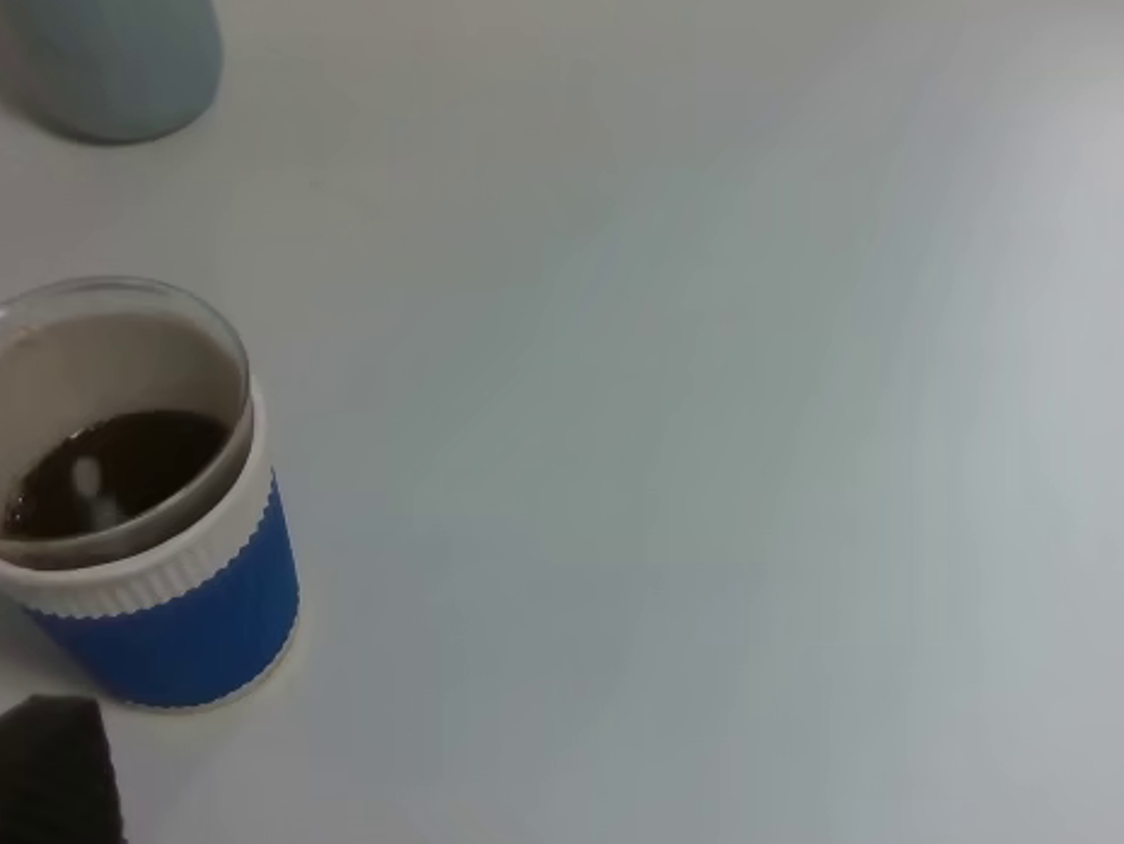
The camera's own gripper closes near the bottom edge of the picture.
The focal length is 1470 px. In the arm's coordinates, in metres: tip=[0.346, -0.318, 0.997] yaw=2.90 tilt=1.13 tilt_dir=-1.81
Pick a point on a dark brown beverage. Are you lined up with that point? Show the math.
Dark brown beverage: at (112, 470)
Spot straight below the gripper: below the image
Error right in the image: about -0.128 m
Error up in the image: about 0.167 m
Image right, in the arm's axes = (cos(yaw), sin(yaw)) = (cos(2.90), sin(2.90)) = (-0.971, 0.239)
Image up, in the arm's axes = (-sin(yaw), cos(yaw)) = (-0.239, -0.971)
Move = error right * image right + error up * image up = -0.128 * (-0.971, 0.239) + 0.167 * (-0.239, -0.971) = (0.084, -0.193) m
New position = tip + move = (0.346, -0.318) + (0.084, -0.193) = (0.430, -0.511) m
Distance to move = sqrt(0.084^2 + (-0.193)^2) = 0.210 m
Lined up (within 0.02 m)? 0.210 >= 0.02, so no
